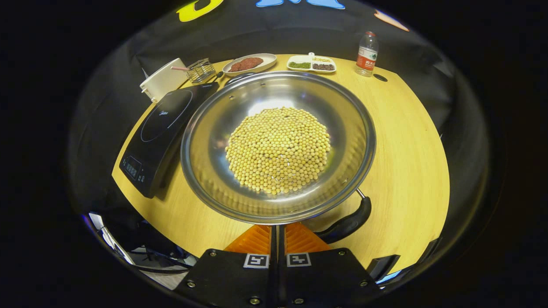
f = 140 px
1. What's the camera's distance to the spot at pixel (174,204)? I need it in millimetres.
217 millimetres
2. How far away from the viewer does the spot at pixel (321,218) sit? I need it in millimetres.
170 millimetres
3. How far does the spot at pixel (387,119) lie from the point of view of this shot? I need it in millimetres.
235 millimetres
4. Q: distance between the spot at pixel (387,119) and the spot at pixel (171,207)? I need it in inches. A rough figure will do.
21 inches
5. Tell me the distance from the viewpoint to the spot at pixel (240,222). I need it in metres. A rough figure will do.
0.19 metres
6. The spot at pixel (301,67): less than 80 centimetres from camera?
yes
